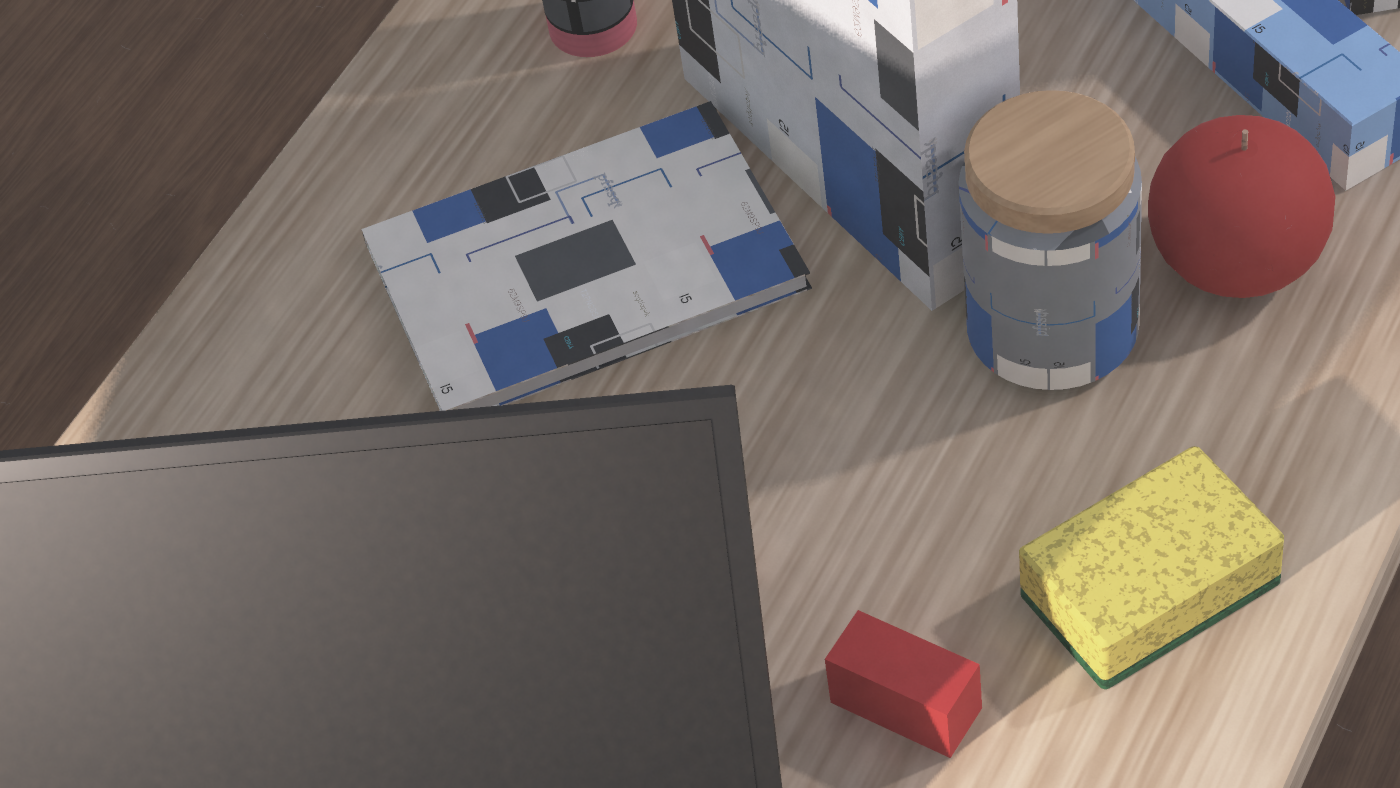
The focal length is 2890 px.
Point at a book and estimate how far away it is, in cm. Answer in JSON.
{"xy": [584, 261], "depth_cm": 128.8}
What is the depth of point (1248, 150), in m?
1.204
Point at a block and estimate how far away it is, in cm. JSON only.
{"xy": [904, 683], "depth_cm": 110.9}
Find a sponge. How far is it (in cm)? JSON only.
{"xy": [1150, 566], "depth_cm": 112.9}
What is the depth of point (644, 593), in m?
1.021
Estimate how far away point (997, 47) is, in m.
1.170
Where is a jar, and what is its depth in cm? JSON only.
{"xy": [1051, 239], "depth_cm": 115.1}
